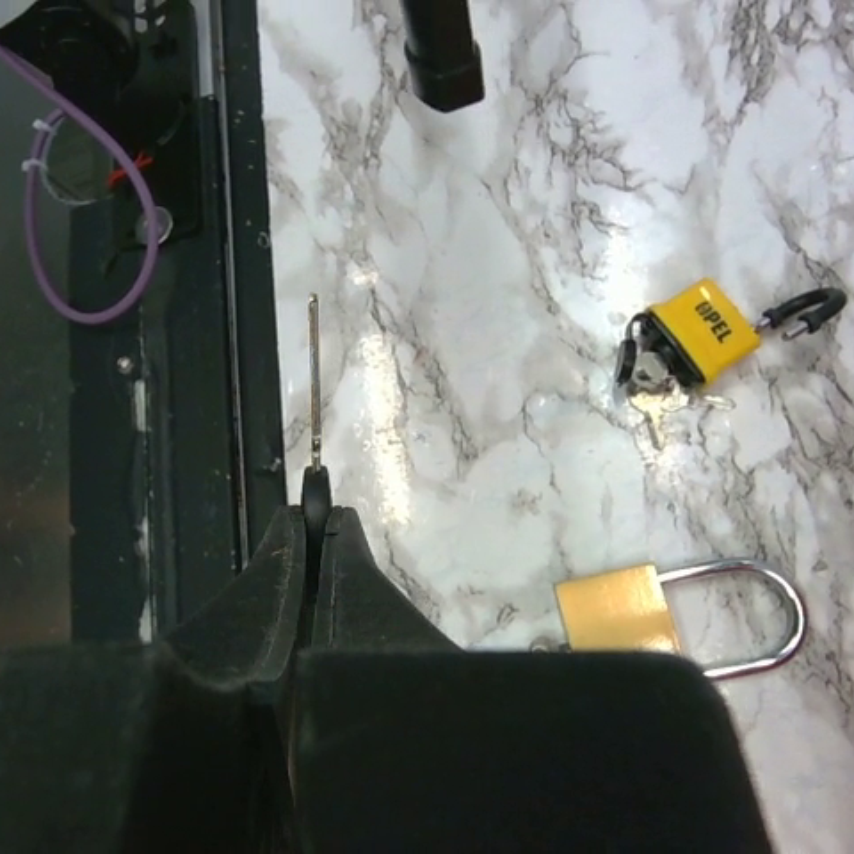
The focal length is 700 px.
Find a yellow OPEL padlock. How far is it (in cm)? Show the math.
Position in the image: (689, 337)
Edges: (702, 279), (740, 358)
Size in pixels = √((740 − 702)² + (358 − 279)²) = 88 px
Actual size ≈ 4.4 cm
Depth = focal length × actual size / size in pixels = 700 × 4.4 / 88 = 35.0 cm
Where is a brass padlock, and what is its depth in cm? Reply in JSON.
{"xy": [618, 609], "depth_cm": 34.3}
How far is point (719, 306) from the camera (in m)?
0.34
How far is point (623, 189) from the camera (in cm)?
39.7
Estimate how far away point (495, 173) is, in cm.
42.4
